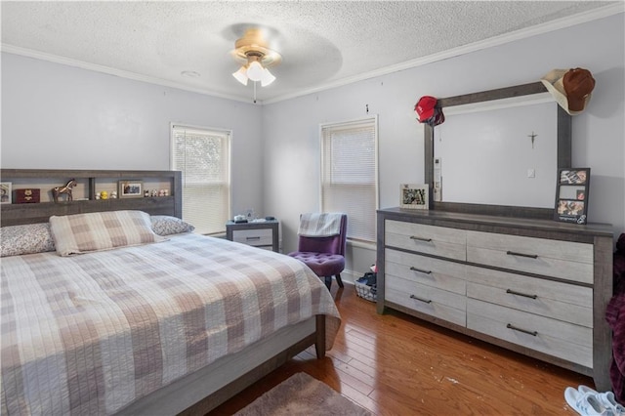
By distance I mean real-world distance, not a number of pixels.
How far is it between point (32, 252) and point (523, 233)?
3.68 m

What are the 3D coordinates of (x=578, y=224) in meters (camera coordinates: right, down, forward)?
(1.84, 0.11, 2.17)

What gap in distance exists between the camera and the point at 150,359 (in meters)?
1.37

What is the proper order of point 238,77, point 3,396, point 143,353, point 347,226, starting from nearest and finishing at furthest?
1. point 3,396
2. point 143,353
3. point 238,77
4. point 347,226

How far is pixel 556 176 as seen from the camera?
7.84 ft

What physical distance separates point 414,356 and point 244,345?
129cm

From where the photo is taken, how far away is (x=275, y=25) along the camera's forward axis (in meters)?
2.35

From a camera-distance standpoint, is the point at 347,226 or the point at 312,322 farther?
the point at 347,226

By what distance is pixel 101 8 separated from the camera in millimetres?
2119

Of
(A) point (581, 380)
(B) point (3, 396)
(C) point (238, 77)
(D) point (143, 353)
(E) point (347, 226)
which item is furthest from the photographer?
(E) point (347, 226)

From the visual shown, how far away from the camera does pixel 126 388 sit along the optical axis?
50.7 inches

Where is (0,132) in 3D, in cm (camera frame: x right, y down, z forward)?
(-269, -65, 271)

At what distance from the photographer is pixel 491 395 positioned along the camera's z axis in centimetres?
188

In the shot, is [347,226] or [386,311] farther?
[347,226]

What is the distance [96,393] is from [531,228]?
2545mm

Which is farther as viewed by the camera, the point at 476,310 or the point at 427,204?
the point at 427,204

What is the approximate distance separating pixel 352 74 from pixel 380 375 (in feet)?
9.83

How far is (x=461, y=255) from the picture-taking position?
245cm

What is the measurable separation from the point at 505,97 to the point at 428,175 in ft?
2.93

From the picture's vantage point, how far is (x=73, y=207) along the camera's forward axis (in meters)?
3.01

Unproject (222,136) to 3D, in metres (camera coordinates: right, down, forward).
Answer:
(-1.24, -0.99, 4.32)

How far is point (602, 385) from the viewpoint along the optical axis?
6.14ft

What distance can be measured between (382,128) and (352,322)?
204cm
